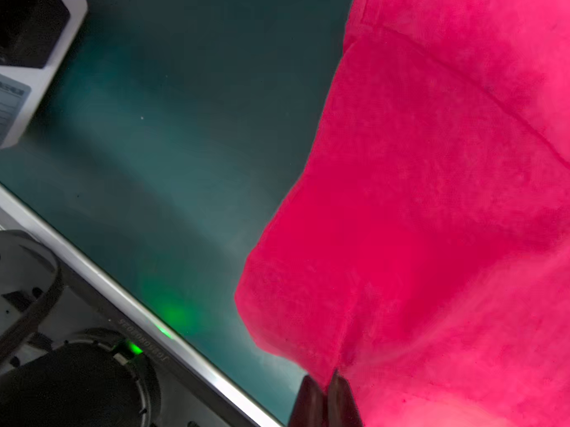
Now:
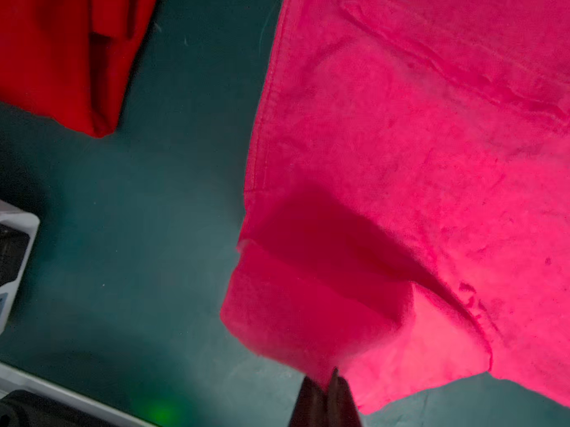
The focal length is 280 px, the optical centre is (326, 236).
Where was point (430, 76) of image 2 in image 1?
out of view
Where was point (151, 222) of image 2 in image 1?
[216, 46]
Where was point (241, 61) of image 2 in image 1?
out of view
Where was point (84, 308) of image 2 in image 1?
[114, 144]
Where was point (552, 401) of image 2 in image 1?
out of view
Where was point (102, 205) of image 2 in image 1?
[164, 14]
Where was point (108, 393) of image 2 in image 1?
[117, 263]
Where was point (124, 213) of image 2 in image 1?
[187, 29]
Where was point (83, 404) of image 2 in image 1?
[85, 269]
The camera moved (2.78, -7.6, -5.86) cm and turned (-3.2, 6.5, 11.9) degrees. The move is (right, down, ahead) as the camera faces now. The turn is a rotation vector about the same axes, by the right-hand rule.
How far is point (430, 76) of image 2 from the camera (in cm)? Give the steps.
In image 1: out of view, so can't triangulate
Depth ≈ 18.0 cm
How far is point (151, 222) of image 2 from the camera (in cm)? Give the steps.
In image 1: (216, 46)
Lens distortion: small, but non-square pixels can throw off triangulation
Depth ≈ 19.0 cm
